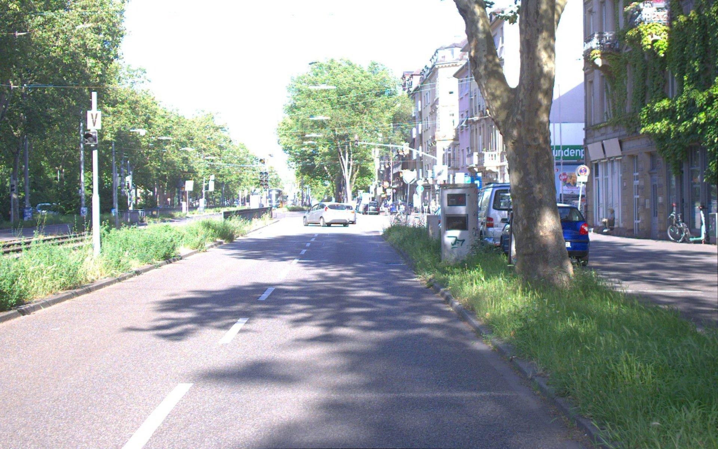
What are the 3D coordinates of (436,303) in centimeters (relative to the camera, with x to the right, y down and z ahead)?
(123, 128, 1973)

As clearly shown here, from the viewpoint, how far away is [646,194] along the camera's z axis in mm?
53263

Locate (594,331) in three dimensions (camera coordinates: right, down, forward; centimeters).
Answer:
(225, 105, 1215)

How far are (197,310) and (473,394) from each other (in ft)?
27.4

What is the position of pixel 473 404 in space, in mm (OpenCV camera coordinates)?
(903, 1415, 9902)

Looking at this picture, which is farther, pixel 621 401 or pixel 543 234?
pixel 543 234

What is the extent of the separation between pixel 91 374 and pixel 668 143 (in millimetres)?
39110

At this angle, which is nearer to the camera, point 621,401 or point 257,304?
point 621,401

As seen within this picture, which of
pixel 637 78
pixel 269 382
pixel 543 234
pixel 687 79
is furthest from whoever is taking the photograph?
pixel 637 78

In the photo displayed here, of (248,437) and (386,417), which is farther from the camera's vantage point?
(386,417)

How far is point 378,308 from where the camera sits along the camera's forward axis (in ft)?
61.4

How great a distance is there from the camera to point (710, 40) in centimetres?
4242

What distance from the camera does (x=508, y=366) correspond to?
12.0m

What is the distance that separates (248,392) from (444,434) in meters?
2.26

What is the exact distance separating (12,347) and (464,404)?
19.0ft

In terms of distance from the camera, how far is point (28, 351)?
1312 cm

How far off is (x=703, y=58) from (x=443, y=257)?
60.4ft

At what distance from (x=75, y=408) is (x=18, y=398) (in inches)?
25.1

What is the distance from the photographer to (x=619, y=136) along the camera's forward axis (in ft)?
187

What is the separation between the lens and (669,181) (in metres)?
48.4

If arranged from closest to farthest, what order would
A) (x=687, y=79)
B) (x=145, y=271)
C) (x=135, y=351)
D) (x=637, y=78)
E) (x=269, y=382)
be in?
(x=269, y=382)
(x=135, y=351)
(x=145, y=271)
(x=687, y=79)
(x=637, y=78)

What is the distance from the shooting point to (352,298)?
2098 centimetres

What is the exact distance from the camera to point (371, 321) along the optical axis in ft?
54.6
